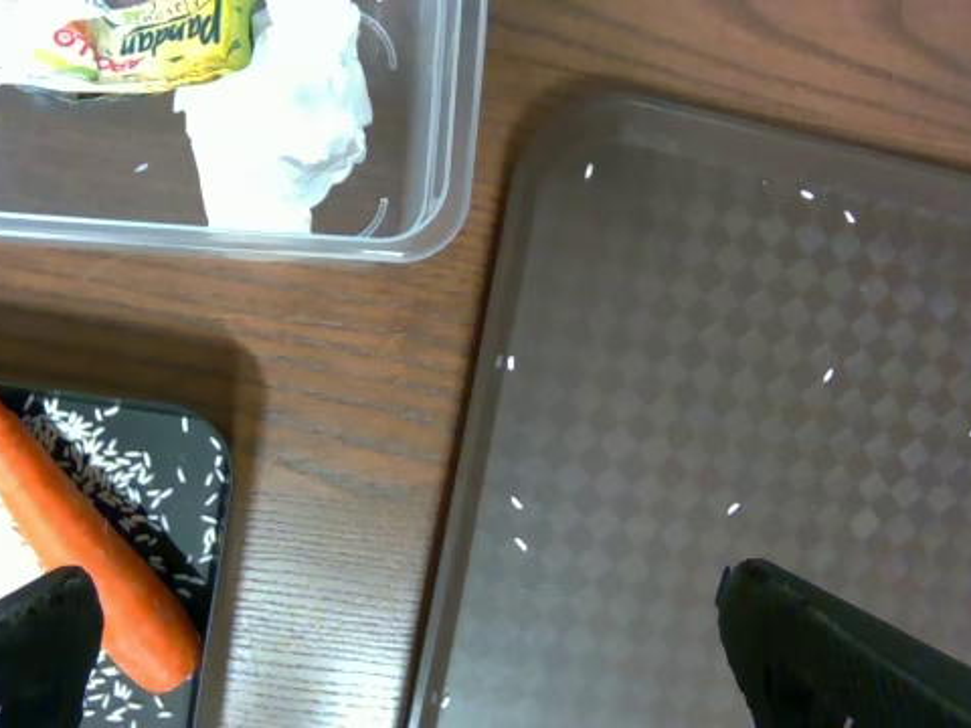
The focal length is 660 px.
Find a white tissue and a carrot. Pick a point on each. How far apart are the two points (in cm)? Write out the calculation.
White tissue: pixel (278, 118), depth ≈ 24.7 cm
Carrot: pixel (152, 638), depth ≈ 24.6 cm
Gap in the image plane ≈ 20.1 cm
Depth gap = 24.7 − 24.6 = 0.1 cm
Distance = √(gap in the image plane² + depth gap²) = √(20.1² + 0.1²) = 20.1 cm
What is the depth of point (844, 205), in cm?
29.2
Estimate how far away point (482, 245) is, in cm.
28.1
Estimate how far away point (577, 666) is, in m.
0.287
